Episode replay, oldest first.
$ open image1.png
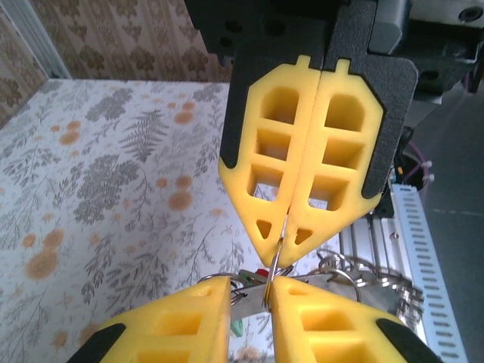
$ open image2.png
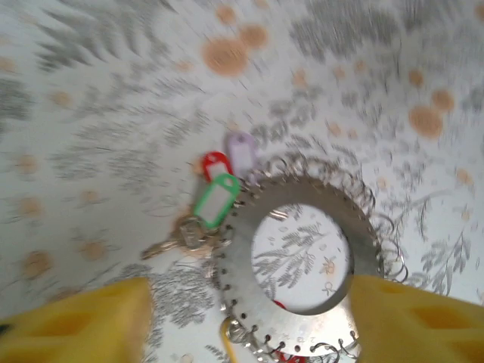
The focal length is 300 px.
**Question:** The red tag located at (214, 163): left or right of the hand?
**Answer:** From the hand's current position, the red tag located at (214, 163) is to the left.

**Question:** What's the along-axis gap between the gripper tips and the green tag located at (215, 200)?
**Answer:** For the fingertips to be even with the green tag located at (215, 200), the arm must advance 13.5 cm.

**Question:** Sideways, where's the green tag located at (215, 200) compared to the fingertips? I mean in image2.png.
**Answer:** The horizontal offset in the image from the tool tip to the green tag located at (215, 200) is 2.6 cm left.

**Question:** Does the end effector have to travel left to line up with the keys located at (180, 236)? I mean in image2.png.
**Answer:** yes

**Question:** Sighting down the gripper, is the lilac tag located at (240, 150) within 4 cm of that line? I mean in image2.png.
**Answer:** yes

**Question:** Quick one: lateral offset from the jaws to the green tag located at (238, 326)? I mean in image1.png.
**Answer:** The left-right offset of the green tag located at (238, 326) with respect to the end effector is 1.0 cm left.

